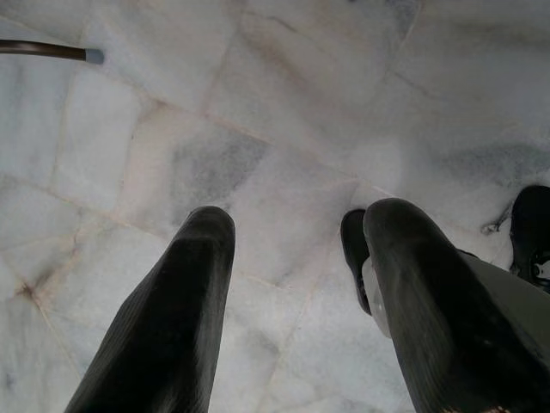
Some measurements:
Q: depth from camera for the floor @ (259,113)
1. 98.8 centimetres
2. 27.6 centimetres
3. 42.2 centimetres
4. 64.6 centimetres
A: 4. 64.6 centimetres
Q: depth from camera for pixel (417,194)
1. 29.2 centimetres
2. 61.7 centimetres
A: 2. 61.7 centimetres
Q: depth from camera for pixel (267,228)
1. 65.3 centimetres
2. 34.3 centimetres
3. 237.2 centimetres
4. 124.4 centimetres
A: 1. 65.3 centimetres
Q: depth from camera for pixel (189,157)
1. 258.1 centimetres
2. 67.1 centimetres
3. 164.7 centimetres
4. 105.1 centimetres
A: 2. 67.1 centimetres
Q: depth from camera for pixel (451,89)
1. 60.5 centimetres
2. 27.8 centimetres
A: 1. 60.5 centimetres
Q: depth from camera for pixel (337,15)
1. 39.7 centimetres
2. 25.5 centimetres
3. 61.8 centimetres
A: 3. 61.8 centimetres
